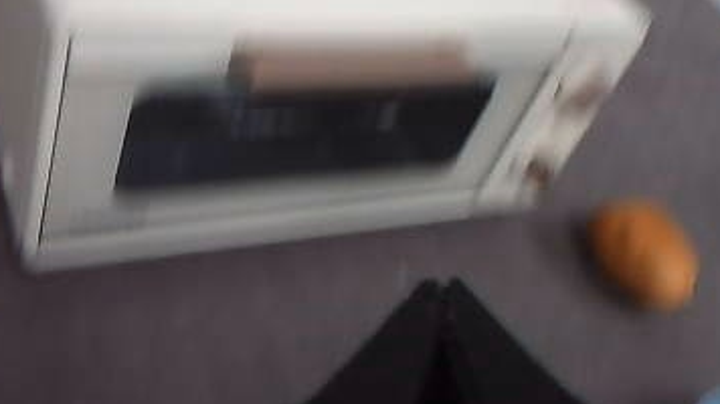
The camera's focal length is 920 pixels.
<question>If the aim is to nudge the potato located at (644, 255) so it ends up further from the oven located at (282, 55), should the gripper contact the potato located at (644, 255) on its left or right side from the camera's perspective?</question>
<answer>left</answer>
<question>After the potato located at (644, 255) and the oven located at (282, 55) trade places, the potato located at (644, 255) ends up on which side of where it started in the image, right or left?</question>
<answer>left</answer>
<question>If you read the image row by row starting at the top edge, which of the potato located at (644, 255) or the oven located at (282, 55) comes up first?</question>
<answer>the oven</answer>
<question>Cropping away the lower part of the picture bit by bit, which of the oven located at (282, 55) or the potato located at (644, 255) is the last to remain?</question>
<answer>the oven</answer>
